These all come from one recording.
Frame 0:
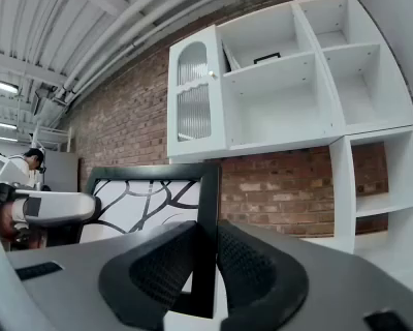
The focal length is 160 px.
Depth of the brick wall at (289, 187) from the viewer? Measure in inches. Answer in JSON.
{"value_in": 29.6}
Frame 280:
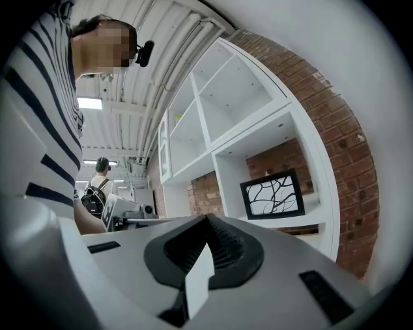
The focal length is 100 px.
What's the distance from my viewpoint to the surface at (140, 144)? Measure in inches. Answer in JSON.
{"value_in": 83.8}
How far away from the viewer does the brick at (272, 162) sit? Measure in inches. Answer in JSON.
{"value_in": 18.1}
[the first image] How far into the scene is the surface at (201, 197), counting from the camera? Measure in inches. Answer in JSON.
{"value_in": 4.7}
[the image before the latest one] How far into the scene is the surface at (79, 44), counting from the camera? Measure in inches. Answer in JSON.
{"value_in": 53.7}
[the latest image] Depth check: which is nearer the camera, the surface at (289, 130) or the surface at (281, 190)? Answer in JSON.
{"value": "surface at (281, 190)"}
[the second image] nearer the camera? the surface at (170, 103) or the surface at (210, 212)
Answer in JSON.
{"value": "surface at (210, 212)"}
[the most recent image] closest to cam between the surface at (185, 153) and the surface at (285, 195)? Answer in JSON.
{"value": "surface at (285, 195)"}
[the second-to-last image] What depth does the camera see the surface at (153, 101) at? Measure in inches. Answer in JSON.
{"value_in": 49.5}
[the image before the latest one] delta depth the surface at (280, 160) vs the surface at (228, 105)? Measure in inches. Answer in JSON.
{"value_in": 5.7}
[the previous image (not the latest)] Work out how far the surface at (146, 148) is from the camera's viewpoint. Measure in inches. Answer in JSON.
{"value_in": 49.8}
